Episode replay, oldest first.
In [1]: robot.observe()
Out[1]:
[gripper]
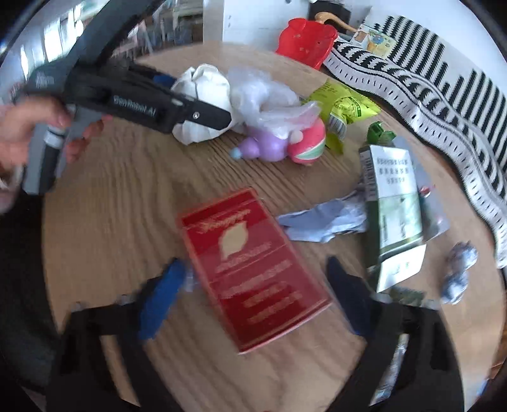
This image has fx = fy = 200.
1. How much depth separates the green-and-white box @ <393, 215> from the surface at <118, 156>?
0.066 metres farther.
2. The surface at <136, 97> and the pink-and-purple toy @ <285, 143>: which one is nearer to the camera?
That would be the surface at <136, 97>.
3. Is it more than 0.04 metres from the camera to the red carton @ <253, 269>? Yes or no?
Yes.
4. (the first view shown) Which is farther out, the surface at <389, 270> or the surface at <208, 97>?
The surface at <208, 97> is further away.
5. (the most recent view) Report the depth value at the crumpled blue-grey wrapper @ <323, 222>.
I'd estimate 0.123 metres.
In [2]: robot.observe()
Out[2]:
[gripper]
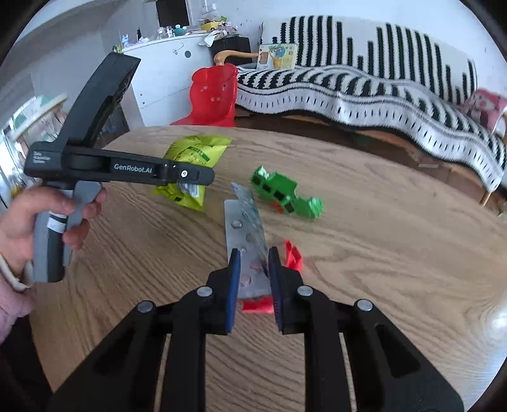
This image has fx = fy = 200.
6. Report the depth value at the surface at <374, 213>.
Maybe 0.186 metres.
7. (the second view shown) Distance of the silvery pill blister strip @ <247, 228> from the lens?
Looks like 0.189 metres.
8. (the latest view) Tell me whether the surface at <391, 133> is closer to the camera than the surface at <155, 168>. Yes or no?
No.
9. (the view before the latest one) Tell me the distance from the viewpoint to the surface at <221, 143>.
It's 0.183 metres away.
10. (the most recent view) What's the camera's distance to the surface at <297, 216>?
0.197 metres, roughly.
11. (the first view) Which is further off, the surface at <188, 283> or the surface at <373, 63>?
The surface at <373, 63> sits farther back.
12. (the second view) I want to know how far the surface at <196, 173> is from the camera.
Close to 0.176 metres.
